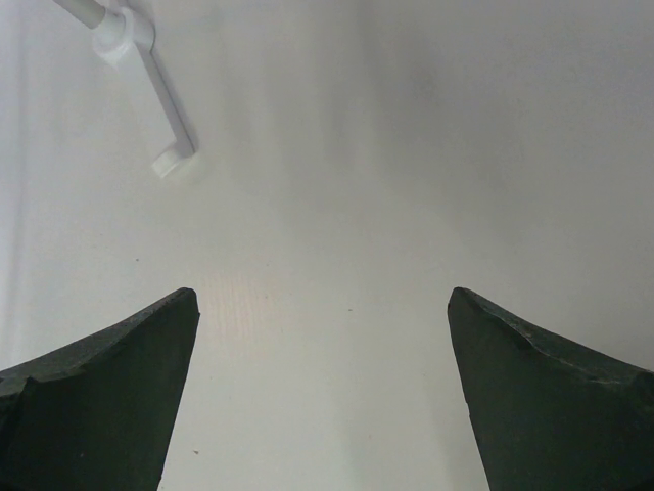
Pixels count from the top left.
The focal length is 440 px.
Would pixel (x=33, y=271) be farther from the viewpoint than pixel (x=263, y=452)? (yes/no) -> yes
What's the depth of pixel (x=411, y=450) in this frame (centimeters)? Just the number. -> 25.8
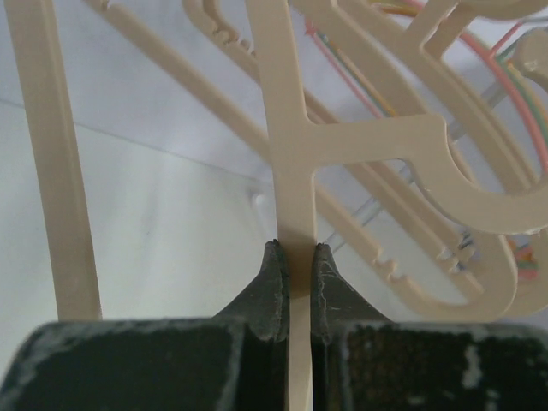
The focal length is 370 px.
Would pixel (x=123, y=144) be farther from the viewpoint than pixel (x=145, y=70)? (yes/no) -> yes
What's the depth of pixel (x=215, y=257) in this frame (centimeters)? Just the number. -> 62.0
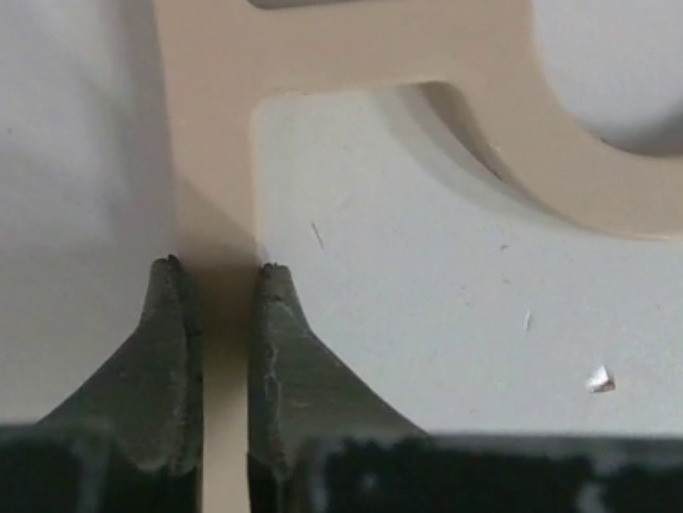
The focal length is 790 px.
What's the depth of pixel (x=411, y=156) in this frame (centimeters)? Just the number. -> 15.5
